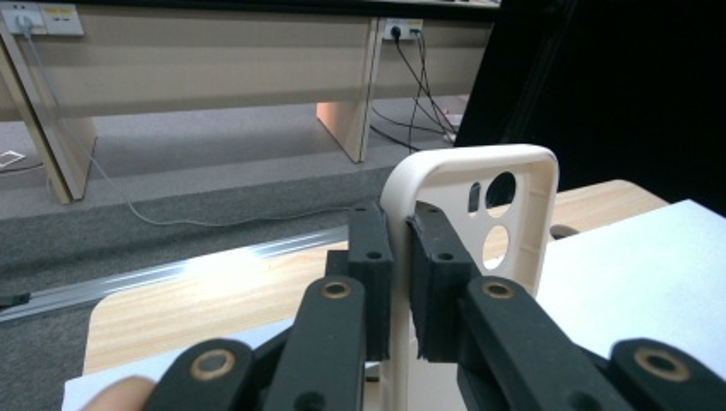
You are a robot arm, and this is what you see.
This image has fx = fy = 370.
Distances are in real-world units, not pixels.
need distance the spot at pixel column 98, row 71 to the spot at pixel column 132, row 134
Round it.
around 0.7 m
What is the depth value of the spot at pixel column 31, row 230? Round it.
around 1.3 m
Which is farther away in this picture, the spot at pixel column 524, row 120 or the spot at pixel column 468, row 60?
the spot at pixel column 468, row 60
